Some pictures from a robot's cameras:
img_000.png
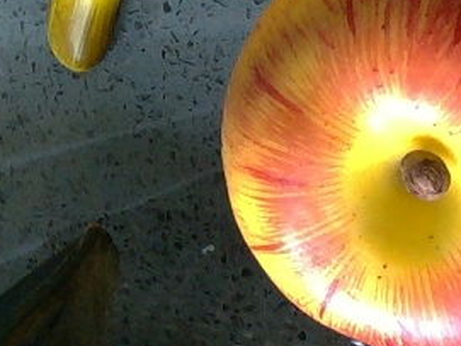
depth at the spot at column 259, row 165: 4.1 inches
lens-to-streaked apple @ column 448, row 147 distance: 3.7 inches
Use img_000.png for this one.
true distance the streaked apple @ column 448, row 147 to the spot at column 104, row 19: 4.4 inches
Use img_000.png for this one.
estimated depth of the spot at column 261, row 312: 7.4 inches
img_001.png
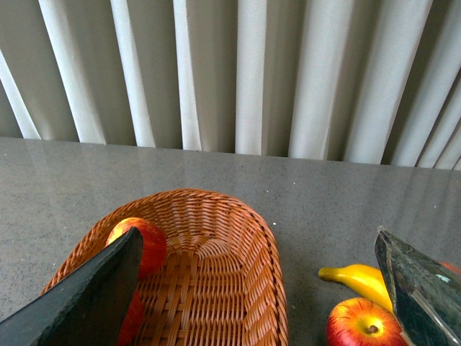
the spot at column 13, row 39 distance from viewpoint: 24.2 inches
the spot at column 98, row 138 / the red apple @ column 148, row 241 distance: 20.2 inches
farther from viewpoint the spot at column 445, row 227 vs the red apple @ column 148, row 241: the spot at column 445, row 227
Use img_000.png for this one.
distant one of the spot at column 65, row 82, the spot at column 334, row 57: the spot at column 65, row 82
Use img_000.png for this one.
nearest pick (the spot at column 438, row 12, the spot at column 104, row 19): the spot at column 438, row 12
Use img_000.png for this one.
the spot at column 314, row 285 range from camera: 4.2 inches
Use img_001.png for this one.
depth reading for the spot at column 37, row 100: 27.5 inches
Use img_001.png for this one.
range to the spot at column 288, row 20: 21.8 inches
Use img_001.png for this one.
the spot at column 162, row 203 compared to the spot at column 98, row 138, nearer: the spot at column 162, row 203
